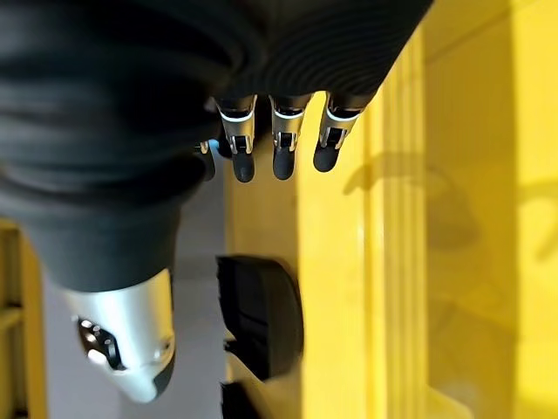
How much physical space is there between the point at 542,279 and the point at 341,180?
316 mm

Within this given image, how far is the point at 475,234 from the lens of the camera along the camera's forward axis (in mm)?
387

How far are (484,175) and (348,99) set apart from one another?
378mm

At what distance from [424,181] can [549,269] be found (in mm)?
275

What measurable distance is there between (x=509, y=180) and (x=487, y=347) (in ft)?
0.755

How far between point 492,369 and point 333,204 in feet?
1.231

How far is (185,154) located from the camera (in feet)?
0.189

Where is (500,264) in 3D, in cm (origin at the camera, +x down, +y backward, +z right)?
(5.4, -36.4, 31.0)

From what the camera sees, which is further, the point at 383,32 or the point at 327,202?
the point at 327,202

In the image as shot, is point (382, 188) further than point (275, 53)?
Yes

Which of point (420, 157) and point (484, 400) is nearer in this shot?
point (420, 157)

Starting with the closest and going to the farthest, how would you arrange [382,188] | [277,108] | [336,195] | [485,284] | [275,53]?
1. [275,53]
2. [277,108]
3. [382,188]
4. [336,195]
5. [485,284]

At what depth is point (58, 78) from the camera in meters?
0.041

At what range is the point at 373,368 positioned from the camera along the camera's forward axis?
0.607 feet

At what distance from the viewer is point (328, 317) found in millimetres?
225

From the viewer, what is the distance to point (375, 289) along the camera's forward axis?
182 mm

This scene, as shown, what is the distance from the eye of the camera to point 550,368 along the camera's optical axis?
322 millimetres

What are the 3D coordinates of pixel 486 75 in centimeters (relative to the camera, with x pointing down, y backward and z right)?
(-19.5, -36.3, 29.2)

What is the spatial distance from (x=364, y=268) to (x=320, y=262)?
0.052 m

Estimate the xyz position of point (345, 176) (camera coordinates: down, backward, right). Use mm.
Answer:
(-34, -202, 59)

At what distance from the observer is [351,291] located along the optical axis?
19.8cm

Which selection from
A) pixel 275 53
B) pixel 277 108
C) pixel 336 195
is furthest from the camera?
pixel 336 195

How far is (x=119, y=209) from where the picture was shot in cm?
5.2
